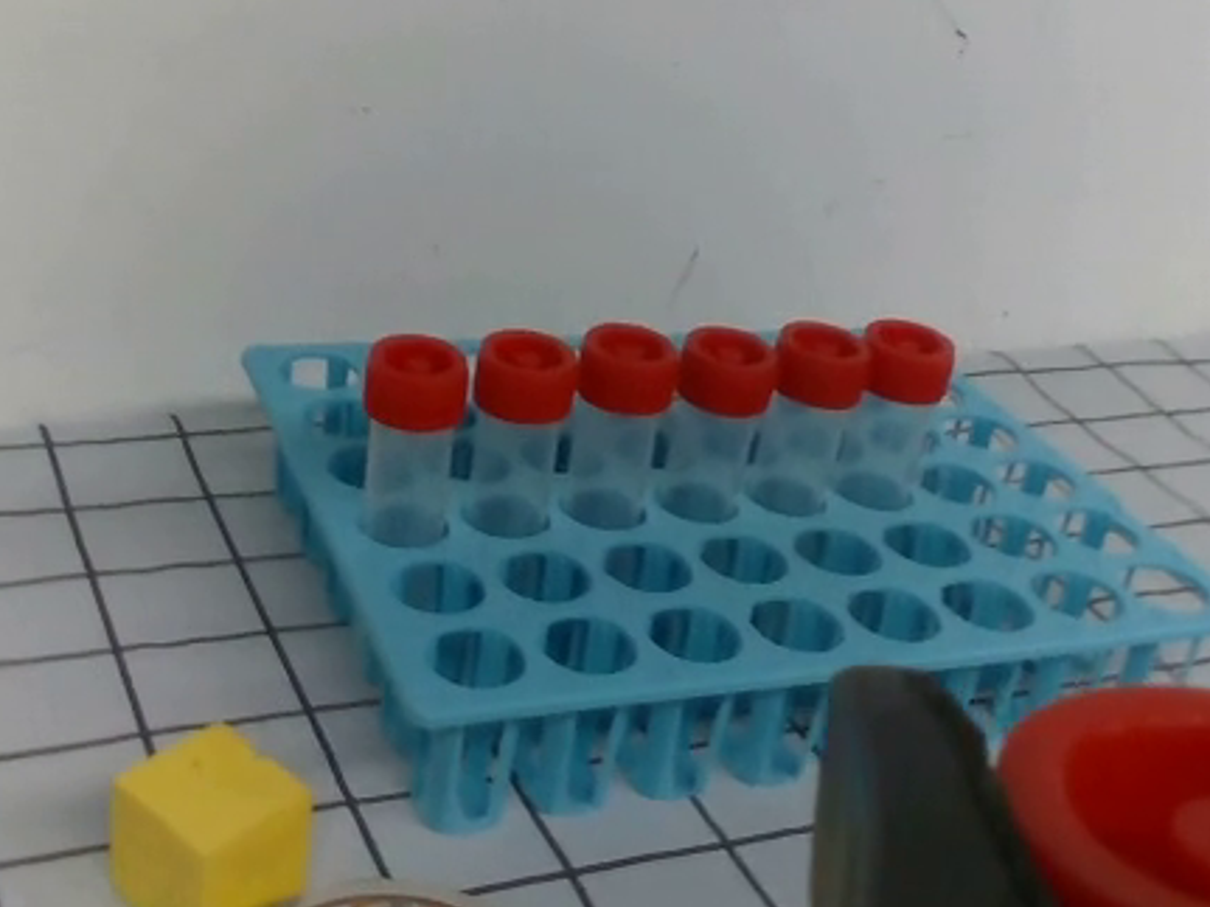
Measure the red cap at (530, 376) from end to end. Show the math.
Actual size ≈ 3.0 cm
Edge pixels: (475, 376), (576, 376)
Size in the image = 576 - 475 = 101 px
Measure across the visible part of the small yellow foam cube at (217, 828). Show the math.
Actual size ≈ 5.4 cm
Edge pixels: (122, 891), (294, 779)
Size in the image = sqrt((294 - 122)^2 + (891 - 779)^2) = 205 px
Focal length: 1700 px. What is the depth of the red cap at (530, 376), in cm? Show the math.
Distance from the camera = focal length * actual size / size in the image = 1700 * 3.0 / 101 = 50.5 cm
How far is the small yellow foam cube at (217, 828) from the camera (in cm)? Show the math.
Distance from the camera = focal length * actual size / size in the image = 1700 * 5.4 / 205 = 44.8 cm
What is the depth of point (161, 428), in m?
0.687
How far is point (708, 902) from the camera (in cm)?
47.9
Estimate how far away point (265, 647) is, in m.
0.562
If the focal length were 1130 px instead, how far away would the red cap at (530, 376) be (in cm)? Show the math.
Distance from the camera = focal length * actual size / size in the image = 1130 * 3.0 / 101 = 33.6 cm
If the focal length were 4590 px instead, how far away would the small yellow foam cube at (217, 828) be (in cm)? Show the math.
Distance from the camera = focal length * actual size / size in the image = 4590 * 5.4 / 205 = 120.9 cm
